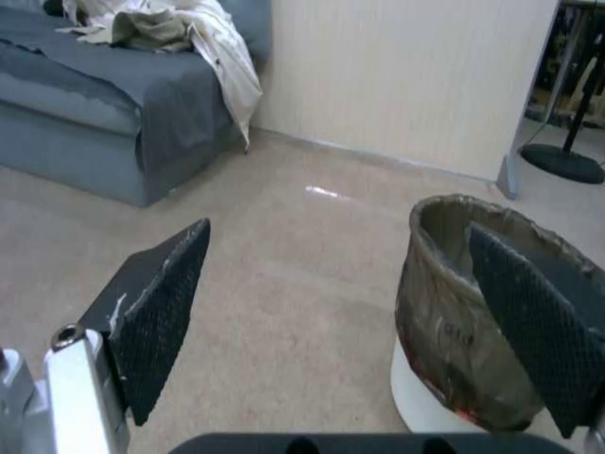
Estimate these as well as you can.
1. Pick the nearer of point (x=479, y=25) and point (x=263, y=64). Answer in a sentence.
The closer one is point (x=479, y=25).
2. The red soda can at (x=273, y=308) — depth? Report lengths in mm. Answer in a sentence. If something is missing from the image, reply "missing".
missing
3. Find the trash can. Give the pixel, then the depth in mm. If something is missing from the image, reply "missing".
(x=466, y=316), 387 millimetres
